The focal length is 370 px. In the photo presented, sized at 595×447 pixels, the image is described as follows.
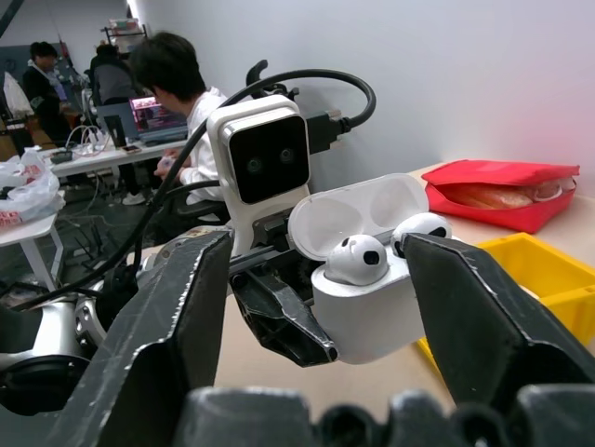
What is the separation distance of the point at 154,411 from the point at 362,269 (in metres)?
0.072

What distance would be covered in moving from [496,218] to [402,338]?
54.3 cm

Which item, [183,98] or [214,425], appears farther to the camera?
[183,98]

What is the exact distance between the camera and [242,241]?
0.670ft

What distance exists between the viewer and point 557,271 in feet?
1.254

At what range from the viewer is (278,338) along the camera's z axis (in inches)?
5.36

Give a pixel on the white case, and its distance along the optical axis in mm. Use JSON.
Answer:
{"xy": [368, 321], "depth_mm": 120}

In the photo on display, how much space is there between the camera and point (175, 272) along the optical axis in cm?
7.0

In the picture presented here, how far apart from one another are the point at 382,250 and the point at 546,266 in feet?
1.225

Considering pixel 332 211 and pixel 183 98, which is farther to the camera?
pixel 183 98

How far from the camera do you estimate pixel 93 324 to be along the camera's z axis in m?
0.280

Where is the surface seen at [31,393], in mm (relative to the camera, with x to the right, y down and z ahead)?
(-196, 129, 271)

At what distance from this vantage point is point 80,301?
295 mm

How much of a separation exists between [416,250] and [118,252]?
238mm

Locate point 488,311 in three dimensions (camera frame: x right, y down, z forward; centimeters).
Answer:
(3.5, 1.6, 6.4)

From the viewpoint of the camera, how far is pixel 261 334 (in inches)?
5.75

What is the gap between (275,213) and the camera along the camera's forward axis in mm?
206

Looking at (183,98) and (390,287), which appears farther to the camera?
(183,98)
